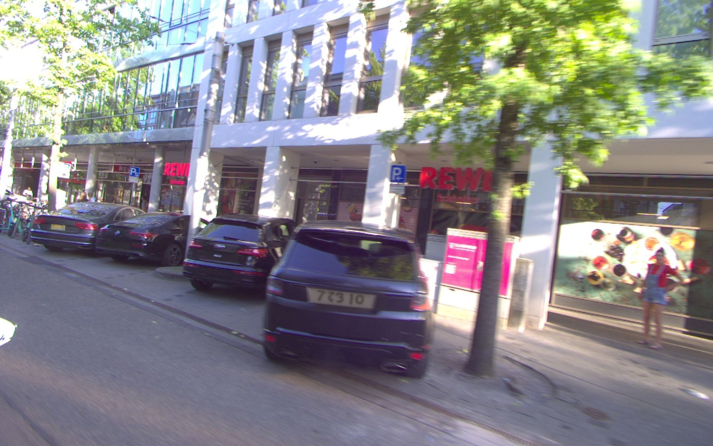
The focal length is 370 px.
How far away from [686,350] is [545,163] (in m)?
4.39

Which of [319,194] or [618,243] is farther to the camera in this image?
[319,194]

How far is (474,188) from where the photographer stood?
8.90 meters

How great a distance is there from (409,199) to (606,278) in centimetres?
881

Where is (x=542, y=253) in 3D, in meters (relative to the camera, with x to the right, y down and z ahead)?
(3.81, 0.40, 7.57)

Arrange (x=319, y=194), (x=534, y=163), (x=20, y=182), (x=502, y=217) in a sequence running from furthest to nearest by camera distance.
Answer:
(x=20, y=182), (x=319, y=194), (x=534, y=163), (x=502, y=217)

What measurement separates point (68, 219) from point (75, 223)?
0.16 m

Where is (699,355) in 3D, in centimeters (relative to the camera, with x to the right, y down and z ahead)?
(641, 221, 688)

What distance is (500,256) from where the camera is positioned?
476cm

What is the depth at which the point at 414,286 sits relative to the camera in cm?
358

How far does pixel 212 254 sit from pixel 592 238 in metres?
9.90

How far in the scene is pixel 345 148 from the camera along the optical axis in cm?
1069

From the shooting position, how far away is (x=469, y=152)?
18.3 feet

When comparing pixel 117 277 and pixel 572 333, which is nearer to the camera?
pixel 572 333

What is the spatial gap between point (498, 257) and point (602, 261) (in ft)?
23.9

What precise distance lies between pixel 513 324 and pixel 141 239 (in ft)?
29.0

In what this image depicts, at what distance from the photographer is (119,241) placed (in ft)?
29.8

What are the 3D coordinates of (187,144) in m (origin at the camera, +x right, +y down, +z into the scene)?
(-6.87, -3.44, 14.78)

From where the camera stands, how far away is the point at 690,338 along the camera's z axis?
8.61 metres

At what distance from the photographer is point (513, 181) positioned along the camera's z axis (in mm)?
4777

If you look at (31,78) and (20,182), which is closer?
(31,78)

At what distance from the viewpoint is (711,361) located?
6.55 m

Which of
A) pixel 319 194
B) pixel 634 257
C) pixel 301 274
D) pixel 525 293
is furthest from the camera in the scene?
pixel 319 194
